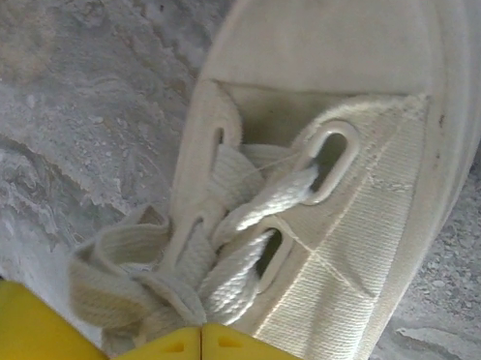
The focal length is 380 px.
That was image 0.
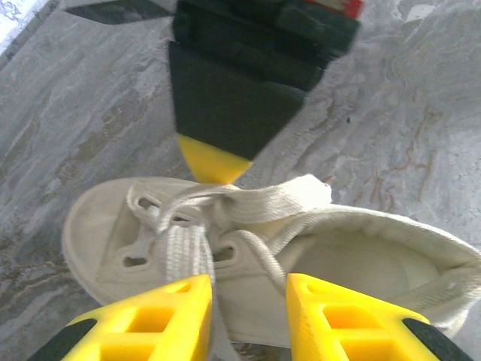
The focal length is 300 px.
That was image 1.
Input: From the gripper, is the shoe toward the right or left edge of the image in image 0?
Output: right
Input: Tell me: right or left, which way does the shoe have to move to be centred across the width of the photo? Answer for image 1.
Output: right
